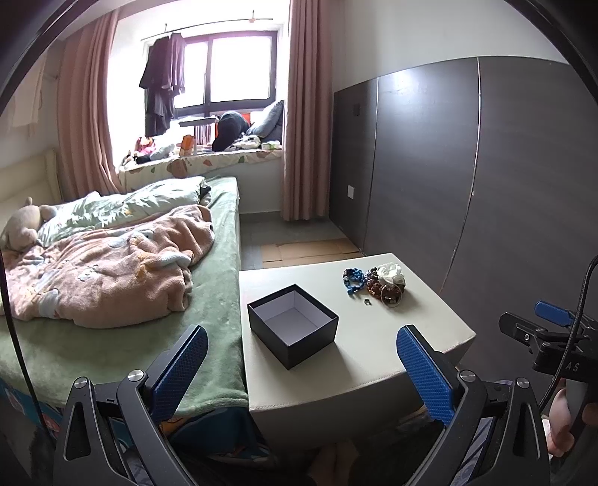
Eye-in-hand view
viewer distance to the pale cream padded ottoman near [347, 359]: 343 mm.
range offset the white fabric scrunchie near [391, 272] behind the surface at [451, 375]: 437 mm.
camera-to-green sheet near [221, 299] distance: 465 mm.
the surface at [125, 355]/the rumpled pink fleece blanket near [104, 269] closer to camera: The surface at [125, 355].
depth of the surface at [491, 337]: 573 mm.
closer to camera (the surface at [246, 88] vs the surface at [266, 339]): The surface at [266, 339].
